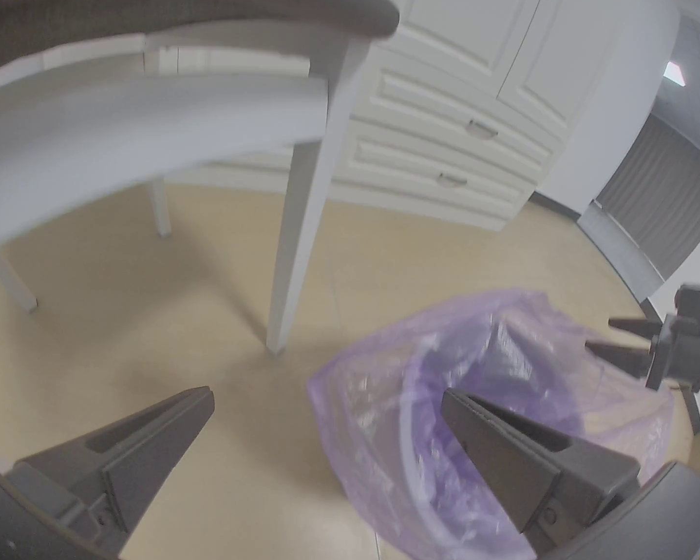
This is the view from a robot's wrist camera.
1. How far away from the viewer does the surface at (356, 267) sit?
approximately 59.6 cm
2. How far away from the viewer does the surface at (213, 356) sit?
approximately 35.5 cm
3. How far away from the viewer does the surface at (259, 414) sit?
approximately 32.6 cm
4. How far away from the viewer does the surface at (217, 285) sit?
approximately 44.0 cm
